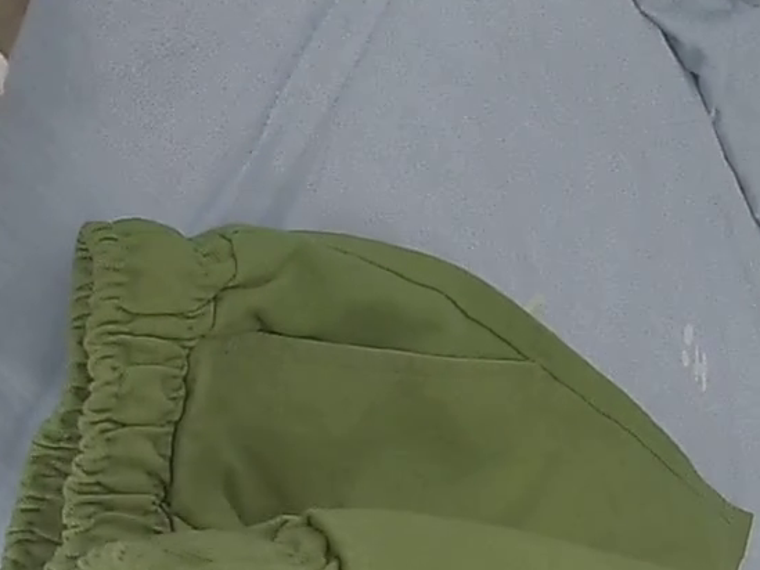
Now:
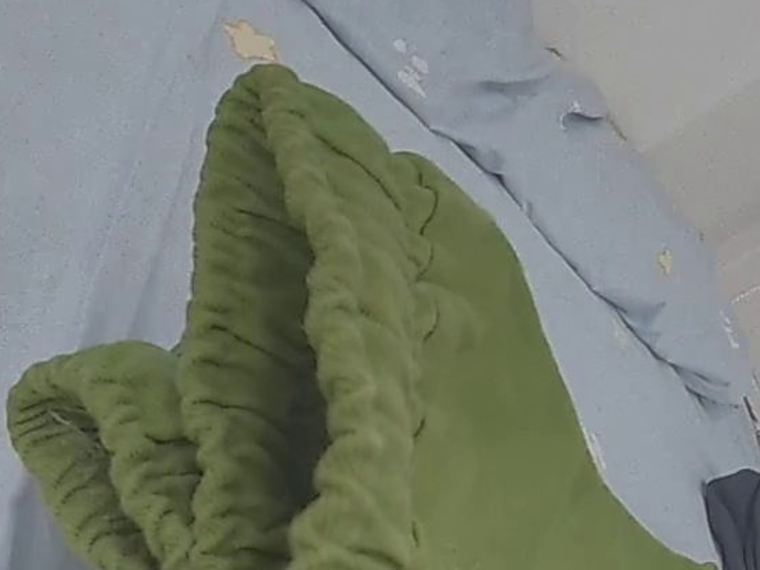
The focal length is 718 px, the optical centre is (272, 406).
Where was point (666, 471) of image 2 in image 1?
out of view
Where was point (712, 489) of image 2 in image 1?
out of view
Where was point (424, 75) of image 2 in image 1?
out of view
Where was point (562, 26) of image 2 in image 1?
out of view
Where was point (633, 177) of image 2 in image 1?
out of view
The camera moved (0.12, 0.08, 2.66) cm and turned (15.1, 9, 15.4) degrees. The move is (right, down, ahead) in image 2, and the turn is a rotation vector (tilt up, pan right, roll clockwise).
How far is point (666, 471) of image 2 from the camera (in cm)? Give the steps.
In image 1: out of view, so can't triangulate
Depth by eye ~ 55.0 cm
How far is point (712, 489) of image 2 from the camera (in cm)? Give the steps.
In image 1: out of view, so can't triangulate
Depth by eye ~ 61.8 cm
